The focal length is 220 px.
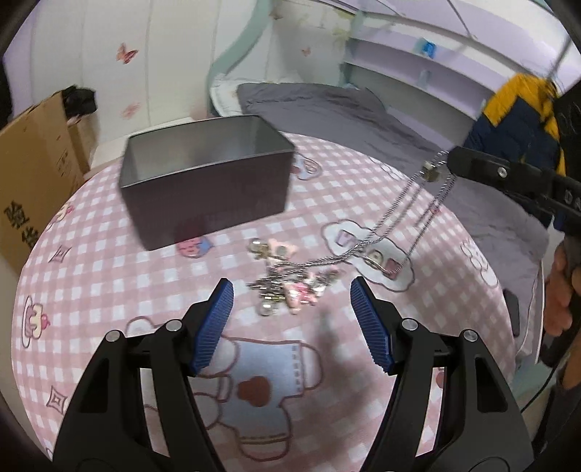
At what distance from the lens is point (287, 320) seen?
14.2 centimetres

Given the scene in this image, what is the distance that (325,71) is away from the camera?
4.863 ft

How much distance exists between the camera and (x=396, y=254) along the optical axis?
0.198 m

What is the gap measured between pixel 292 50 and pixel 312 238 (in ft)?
5.221

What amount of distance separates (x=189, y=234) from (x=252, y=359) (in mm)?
111

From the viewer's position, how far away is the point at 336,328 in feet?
0.463

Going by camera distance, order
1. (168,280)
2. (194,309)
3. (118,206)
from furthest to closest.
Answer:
1. (118,206)
2. (168,280)
3. (194,309)

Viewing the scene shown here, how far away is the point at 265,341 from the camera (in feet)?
0.422

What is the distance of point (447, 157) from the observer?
0.115 meters

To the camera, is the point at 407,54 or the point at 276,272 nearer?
the point at 276,272

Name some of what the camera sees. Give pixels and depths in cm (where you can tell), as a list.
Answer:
- open grey tin box [207,185]: 15.2 cm
- silver chain [389,214]
- pink checked tablecloth [109,276]: 13.4 cm

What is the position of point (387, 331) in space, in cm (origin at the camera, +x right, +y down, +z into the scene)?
(3.6, 4.0, 7.1)

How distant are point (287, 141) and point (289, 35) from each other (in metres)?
1.522

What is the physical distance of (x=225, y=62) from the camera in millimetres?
1040

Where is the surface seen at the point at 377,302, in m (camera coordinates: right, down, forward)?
(0.037, 0.034, 0.090)

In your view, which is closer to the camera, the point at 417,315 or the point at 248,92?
the point at 417,315

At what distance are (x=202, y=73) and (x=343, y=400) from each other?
1465 mm

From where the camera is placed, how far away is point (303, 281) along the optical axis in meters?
0.165
